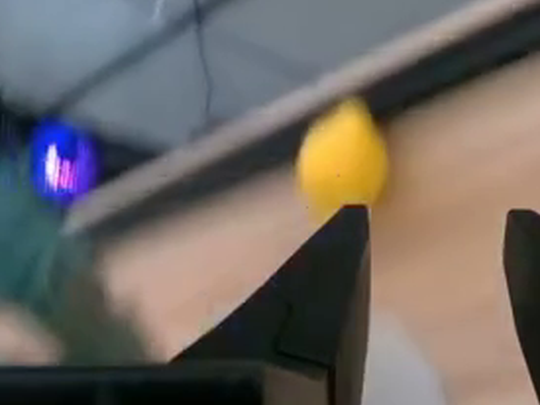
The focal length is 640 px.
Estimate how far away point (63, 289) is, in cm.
18.8
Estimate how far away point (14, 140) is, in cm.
102.9
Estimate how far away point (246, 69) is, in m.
1.691
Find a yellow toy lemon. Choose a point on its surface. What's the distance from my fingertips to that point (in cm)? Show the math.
Where the fingertips would meet: at (428, 235), depth ≈ 10.9 cm
Yellow toy lemon: at (342, 158), depth ≈ 30.7 cm
Forward = object depth − fingertip depth = 30.7 − 10.9 = 19.8 cm
Right of the fingertips ≈ -2.2 cm
Down from the fingertips ≈ -0.4 cm
Total distance = √(forward² + right² + down²) = √(19.8² + (-2.2)² + (-0.4)²) = 19.9 cm
